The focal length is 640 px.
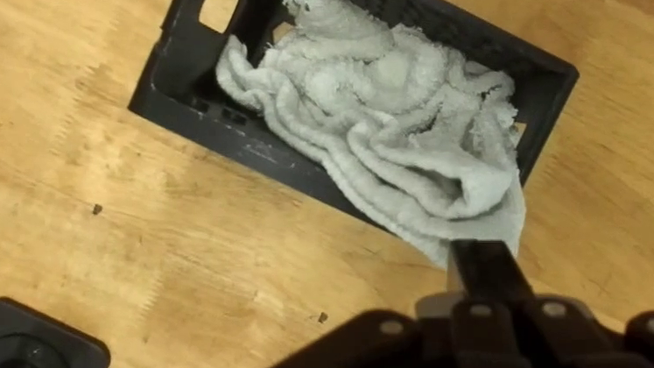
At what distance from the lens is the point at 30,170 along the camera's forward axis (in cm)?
36.3

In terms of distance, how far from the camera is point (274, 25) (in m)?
0.34

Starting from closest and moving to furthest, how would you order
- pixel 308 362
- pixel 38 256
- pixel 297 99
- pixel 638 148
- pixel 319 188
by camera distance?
pixel 308 362 < pixel 319 188 < pixel 297 99 < pixel 638 148 < pixel 38 256

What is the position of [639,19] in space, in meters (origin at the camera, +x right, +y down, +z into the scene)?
(0.168, -0.088, 0.337)

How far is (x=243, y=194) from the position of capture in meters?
0.36

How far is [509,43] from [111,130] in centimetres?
22.8

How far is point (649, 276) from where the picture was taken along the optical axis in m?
0.35

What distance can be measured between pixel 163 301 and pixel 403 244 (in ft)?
0.46

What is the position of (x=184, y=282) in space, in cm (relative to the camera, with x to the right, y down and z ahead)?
(-8.0, 5.6, 36.7)

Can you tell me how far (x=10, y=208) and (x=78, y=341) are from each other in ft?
0.27

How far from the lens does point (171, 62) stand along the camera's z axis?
9.01 inches

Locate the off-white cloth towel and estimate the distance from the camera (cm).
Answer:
(397,105), 26.9 cm

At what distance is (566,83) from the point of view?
21.3 cm

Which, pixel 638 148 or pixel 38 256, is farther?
pixel 38 256

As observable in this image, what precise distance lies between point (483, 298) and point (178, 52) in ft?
0.49

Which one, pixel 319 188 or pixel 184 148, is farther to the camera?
pixel 184 148

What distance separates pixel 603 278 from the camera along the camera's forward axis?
357mm

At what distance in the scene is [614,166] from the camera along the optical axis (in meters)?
0.35
